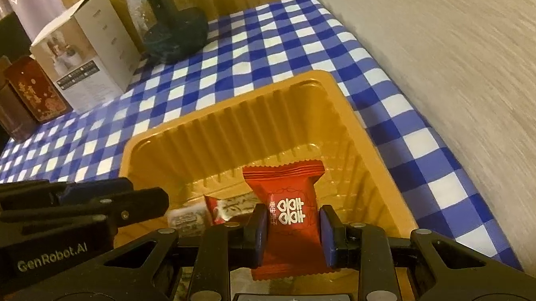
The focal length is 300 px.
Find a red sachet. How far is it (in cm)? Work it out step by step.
Position in the image: (286, 189)
Opposite edges: (283, 165), (293, 276)
Size in the image = √((293 − 283)² + (276 − 165)²) = 111 px
Physical size ≈ 5.5 cm
Depth = focal length × physical size / size in the image = 300 × 5.5 / 111 = 14.9 cm
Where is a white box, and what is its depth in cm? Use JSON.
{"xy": [85, 50], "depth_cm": 41.0}
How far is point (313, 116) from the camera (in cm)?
28.7
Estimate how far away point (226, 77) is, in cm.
42.8
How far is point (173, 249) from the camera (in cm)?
7.9
